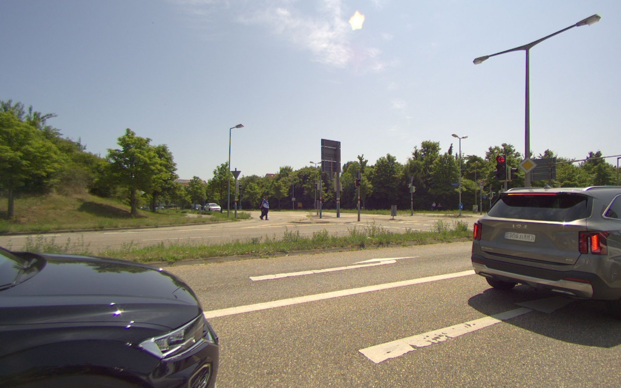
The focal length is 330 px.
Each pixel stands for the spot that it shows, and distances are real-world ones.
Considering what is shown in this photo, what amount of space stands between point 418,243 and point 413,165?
53.8 m

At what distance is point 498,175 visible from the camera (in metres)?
15.3

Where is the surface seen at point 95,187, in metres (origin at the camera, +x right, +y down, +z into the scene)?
(-21.12, -0.63, 33.36)

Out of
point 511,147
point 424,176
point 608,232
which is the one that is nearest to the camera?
point 608,232

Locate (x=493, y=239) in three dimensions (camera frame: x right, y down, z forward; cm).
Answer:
(265, 64, 479)

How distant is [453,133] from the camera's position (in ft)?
104

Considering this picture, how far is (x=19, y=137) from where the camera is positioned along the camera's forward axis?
21.0 meters

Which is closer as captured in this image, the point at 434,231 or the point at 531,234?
the point at 531,234

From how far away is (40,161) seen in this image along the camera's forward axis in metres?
21.6

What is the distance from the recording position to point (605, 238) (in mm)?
3922

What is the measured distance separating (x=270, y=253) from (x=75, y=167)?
96.1ft

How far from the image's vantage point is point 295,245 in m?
9.21

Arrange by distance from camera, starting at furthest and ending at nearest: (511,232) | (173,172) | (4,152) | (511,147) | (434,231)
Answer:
(511,147) → (173,172) → (4,152) → (434,231) → (511,232)

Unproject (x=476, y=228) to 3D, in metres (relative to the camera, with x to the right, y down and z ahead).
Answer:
(2.59, 0.52, 5.17)

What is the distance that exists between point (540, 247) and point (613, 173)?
300 ft

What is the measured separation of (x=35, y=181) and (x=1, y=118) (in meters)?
7.08

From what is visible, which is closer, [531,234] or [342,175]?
[531,234]

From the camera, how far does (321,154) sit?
1164 inches

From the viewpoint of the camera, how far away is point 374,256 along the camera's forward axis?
845 centimetres

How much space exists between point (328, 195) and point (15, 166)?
184 ft

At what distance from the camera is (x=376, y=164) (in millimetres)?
63138

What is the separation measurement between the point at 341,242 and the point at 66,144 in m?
31.2

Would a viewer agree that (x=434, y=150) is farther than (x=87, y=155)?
Yes
